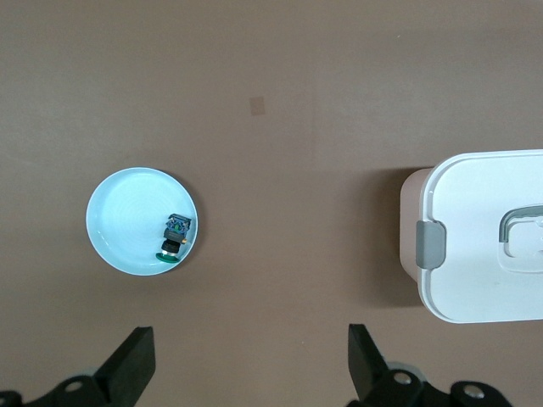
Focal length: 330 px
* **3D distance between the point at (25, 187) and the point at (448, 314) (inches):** 27.3
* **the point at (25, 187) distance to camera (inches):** 21.8
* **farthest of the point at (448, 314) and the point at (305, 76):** point at (305, 76)
